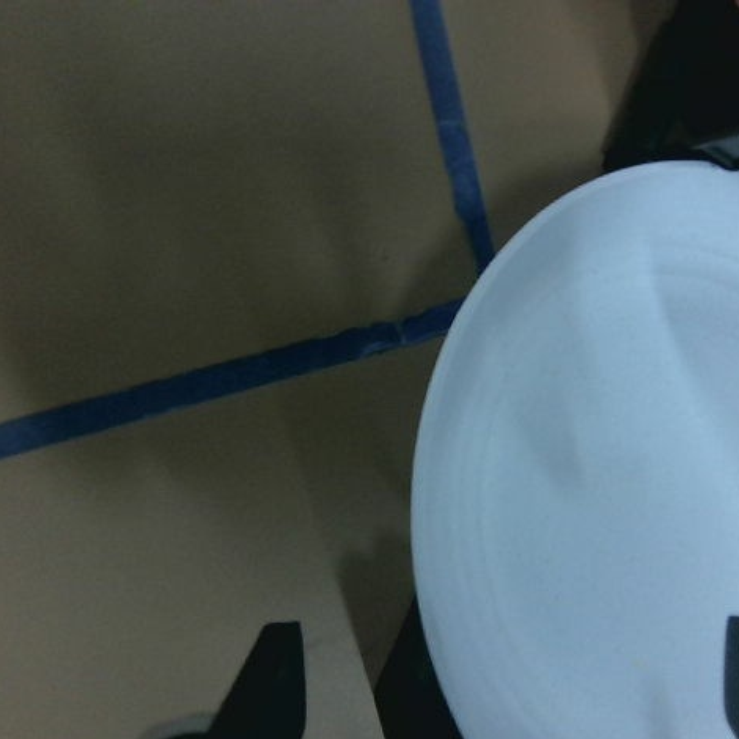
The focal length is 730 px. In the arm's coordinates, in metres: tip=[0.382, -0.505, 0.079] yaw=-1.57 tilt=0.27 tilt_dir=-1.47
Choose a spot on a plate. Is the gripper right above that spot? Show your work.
Plate: at (687, 420)
Where the gripper would land: (462, 581)
Error right in the image ~ 0.080 m
Error up in the image ~ 0.037 m
Image right, in the arm's axes = (cos(yaw), sin(yaw)) = (cos(-1.57), sin(-1.57)) = (0.001, -1.000)
Image up, in the arm's axes = (-sin(yaw), cos(yaw)) = (1.000, 0.001)
Move = error right * image right + error up * image up = 0.080 * (0.001, -1.000) + 0.037 * (1.000, 0.001) = (0.037, -0.080) m
Target = tip + move = (0.382, -0.505) + (0.037, -0.080) = (0.419, -0.585) m
Length of the move = sqrt(0.037**2 + (-0.080)**2) = 0.088 m
Lined up (within 0.02 m)? 0.088 >= 0.02, so no
